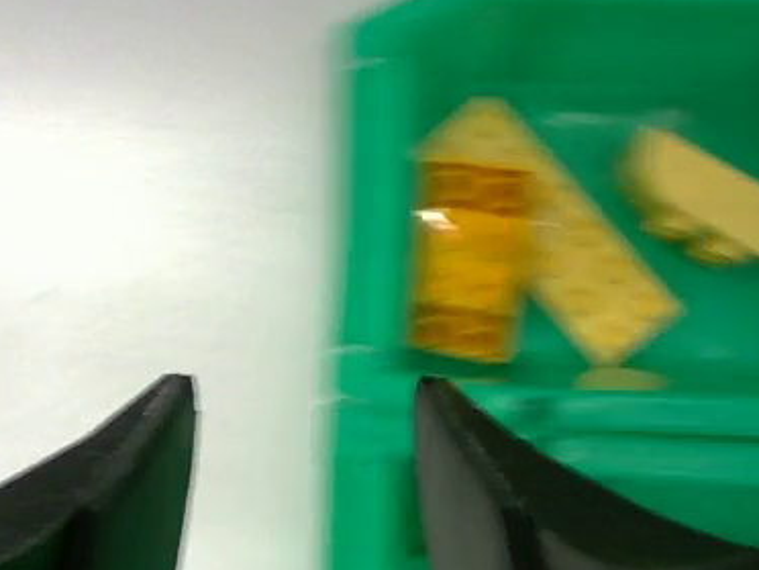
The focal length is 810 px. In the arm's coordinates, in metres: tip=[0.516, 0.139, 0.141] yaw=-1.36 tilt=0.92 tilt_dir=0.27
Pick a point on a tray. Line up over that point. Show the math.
Tray: at (360, 162)
Where the gripper would land: (331, 370)
Error right in the image ≈ 0.009 m
Error up in the image ≈ 0.061 m
Image right, in the arm's axes = (cos(yaw), sin(yaw)) = (cos(-1.36), sin(-1.36)) = (0.209, -0.978)
Image up, in the arm's axes = (-sin(yaw), cos(yaw)) = (0.978, 0.209)
Move = error right × image right + error up × image up = 0.009 × (0.209, -0.978) + 0.061 × (0.978, 0.209) = (0.062, 0.004) m
Goal = tip + move = (0.516, 0.139) + (0.062, 0.004) = (0.578, 0.143) m
Length of the move = √(0.062² + 0.004²) = 0.062 m
Already lined up (within 0.02 m)? 0.062 ≥ 0.02, so no
